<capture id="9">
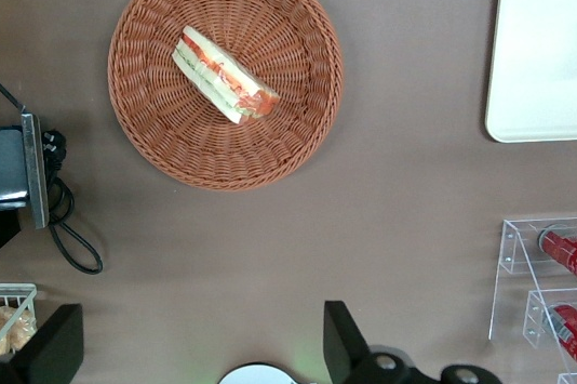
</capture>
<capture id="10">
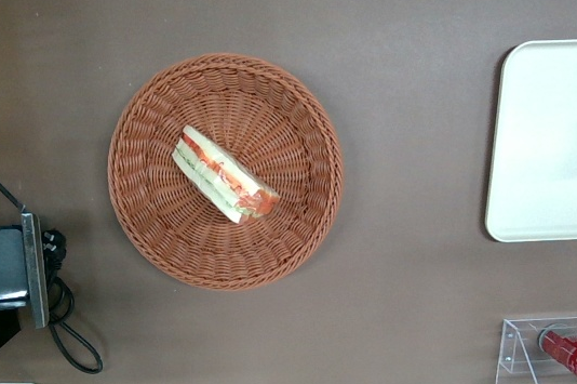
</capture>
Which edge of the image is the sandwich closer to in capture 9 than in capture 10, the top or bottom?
Top

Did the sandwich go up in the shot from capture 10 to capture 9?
Yes

